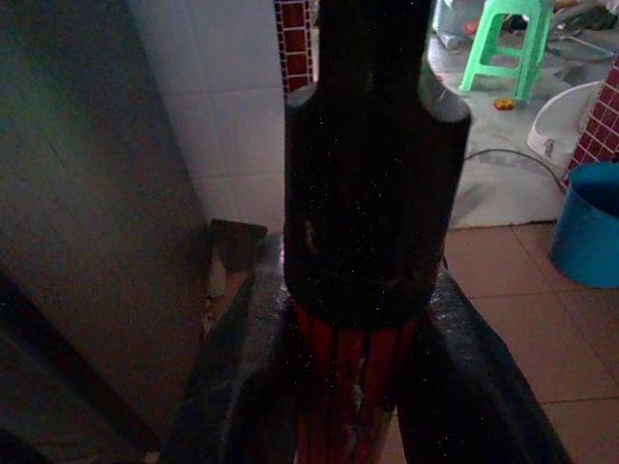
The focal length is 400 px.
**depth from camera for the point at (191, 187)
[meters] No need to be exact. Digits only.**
1.04

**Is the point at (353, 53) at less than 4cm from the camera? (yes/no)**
no

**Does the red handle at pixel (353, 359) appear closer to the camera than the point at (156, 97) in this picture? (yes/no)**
yes

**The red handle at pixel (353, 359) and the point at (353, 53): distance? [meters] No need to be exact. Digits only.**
0.05

